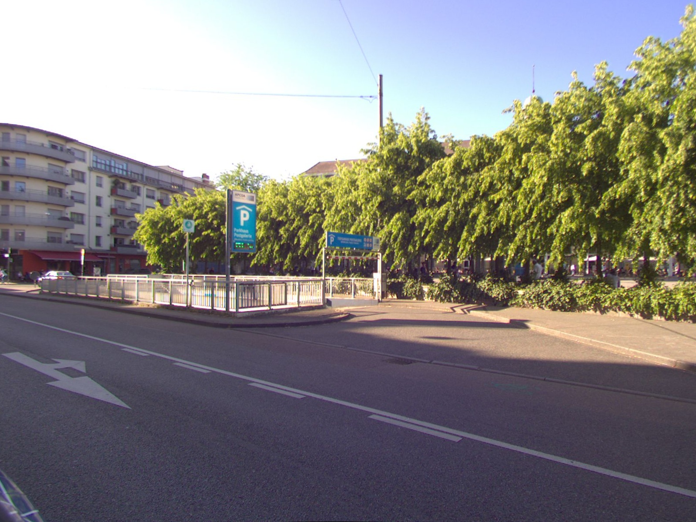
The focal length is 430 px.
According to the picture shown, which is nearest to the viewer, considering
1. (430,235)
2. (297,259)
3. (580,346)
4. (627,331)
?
(580,346)

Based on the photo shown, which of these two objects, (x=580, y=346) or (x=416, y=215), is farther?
(x=416, y=215)

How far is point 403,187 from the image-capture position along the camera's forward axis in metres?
19.5

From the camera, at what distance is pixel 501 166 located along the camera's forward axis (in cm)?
1562

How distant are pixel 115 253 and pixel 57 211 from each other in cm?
1000

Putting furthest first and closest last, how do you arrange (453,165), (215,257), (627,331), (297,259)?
1. (215,257)
2. (297,259)
3. (453,165)
4. (627,331)

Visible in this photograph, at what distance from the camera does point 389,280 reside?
22767mm

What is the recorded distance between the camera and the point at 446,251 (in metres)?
18.0

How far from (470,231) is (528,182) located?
8.95 ft

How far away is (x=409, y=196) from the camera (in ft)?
65.4

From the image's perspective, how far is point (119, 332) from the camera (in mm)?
10834

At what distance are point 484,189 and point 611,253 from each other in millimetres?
4617

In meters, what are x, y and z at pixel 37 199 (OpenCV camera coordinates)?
(-37.45, -7.28, 51.58)

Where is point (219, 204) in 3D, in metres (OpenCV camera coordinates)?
(-9.95, -4.29, 33.46)

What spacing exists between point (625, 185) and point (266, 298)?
421 inches

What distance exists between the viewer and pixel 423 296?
65.2 feet

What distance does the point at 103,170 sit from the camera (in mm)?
62194

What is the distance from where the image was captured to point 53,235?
54974mm

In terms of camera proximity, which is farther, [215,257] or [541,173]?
[215,257]

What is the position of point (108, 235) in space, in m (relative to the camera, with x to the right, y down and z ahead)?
(-35.32, -3.65, 63.22)

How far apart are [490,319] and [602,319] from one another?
2.98m

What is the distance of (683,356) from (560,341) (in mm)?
2245
